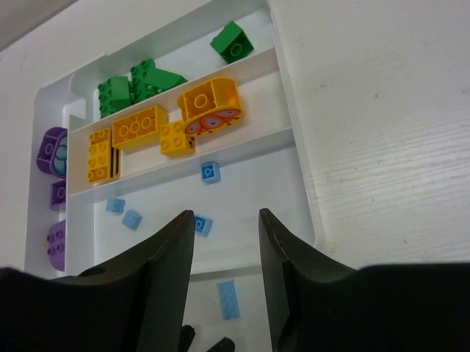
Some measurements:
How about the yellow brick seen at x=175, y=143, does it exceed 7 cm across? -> nope
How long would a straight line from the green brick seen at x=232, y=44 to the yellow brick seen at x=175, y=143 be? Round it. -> 11 cm
